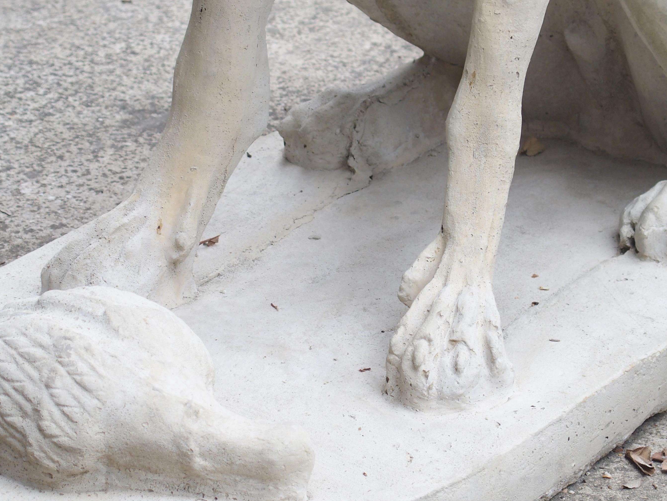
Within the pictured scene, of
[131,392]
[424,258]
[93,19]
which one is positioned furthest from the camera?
[93,19]

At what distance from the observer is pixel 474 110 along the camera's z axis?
2.23m

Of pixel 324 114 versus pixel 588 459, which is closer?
pixel 588 459

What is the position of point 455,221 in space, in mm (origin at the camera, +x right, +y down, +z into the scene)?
(222, -52, 2259)

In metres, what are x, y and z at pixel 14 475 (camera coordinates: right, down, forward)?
(-0.52, 0.36, 1.98)

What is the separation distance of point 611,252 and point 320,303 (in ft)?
2.12

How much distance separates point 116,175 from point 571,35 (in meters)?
1.38

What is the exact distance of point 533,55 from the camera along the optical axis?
9.65 ft

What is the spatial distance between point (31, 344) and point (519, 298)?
1032 millimetres

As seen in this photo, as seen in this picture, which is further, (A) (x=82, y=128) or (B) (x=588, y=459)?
(A) (x=82, y=128)

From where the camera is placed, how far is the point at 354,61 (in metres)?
4.30

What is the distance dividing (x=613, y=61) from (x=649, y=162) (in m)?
0.27

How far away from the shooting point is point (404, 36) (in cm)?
291

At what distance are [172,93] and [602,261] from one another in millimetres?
996

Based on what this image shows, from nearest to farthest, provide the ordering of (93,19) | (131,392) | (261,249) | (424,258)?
(131,392)
(424,258)
(261,249)
(93,19)

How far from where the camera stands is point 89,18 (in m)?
4.50

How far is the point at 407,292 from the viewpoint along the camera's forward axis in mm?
2289

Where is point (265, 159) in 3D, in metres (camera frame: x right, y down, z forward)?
(-0.17, -0.23, 3.11)

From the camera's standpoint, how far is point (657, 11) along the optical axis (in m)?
2.43

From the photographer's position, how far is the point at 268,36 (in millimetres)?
4373

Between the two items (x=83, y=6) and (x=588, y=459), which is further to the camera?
(x=83, y=6)

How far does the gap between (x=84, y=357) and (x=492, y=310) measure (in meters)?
0.74

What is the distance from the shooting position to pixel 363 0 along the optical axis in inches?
110
